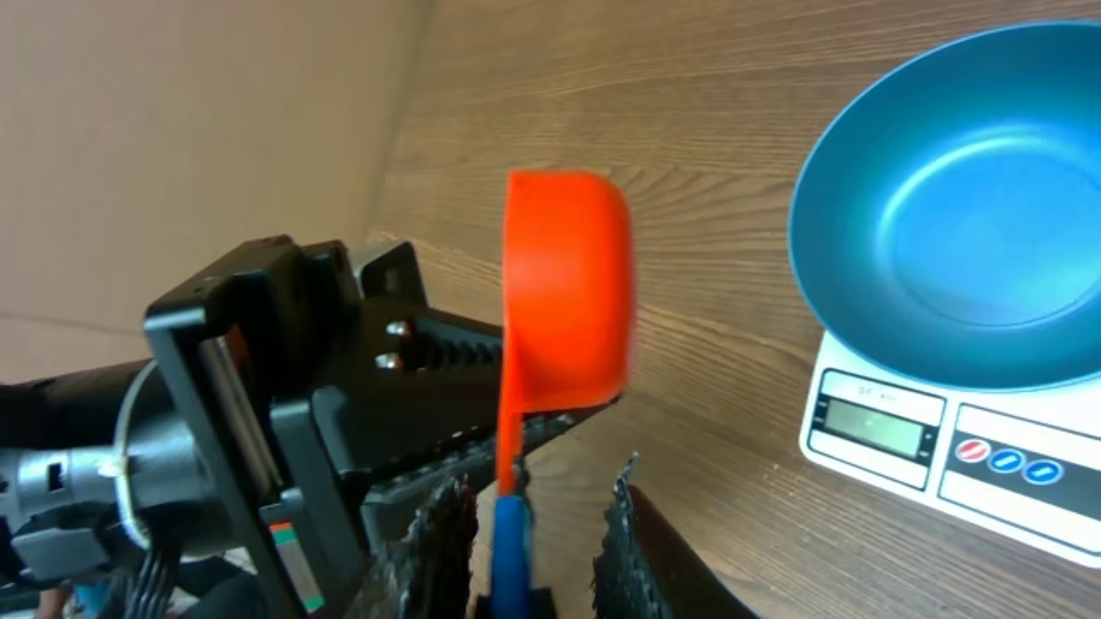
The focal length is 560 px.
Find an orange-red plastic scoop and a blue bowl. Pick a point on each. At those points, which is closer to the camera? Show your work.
Orange-red plastic scoop: at (568, 215), depth ≈ 12.3 cm
Blue bowl: at (947, 226), depth ≈ 30.8 cm
Comparison: 12.3 < 30.8
Answer: orange-red plastic scoop
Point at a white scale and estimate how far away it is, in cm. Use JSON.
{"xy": [988, 456], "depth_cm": 29.4}
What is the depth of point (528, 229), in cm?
12.1
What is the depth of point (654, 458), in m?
0.457
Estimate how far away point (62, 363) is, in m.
0.692
